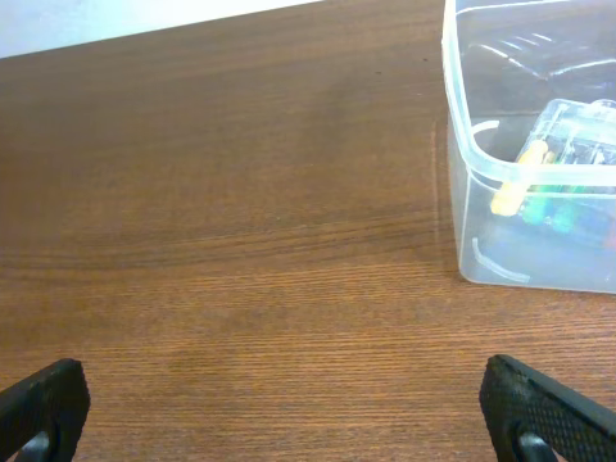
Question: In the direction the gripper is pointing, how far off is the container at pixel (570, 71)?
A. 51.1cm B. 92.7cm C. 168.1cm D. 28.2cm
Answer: D

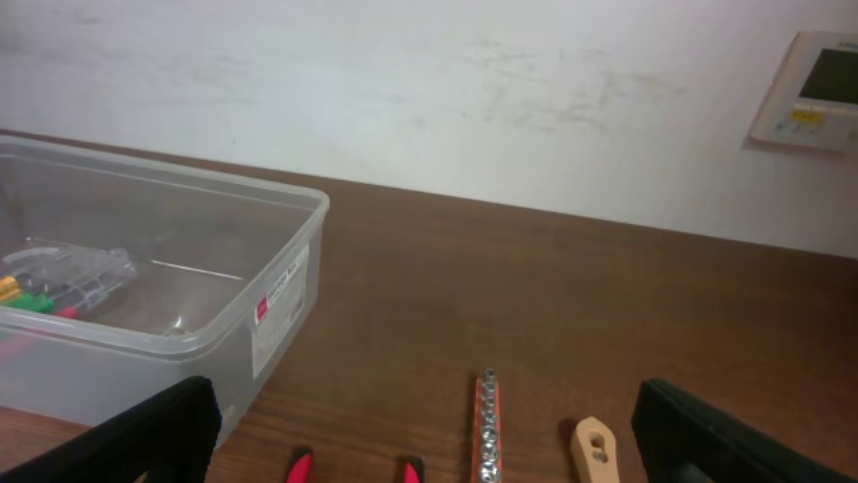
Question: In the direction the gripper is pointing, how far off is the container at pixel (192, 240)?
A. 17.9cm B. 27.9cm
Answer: B

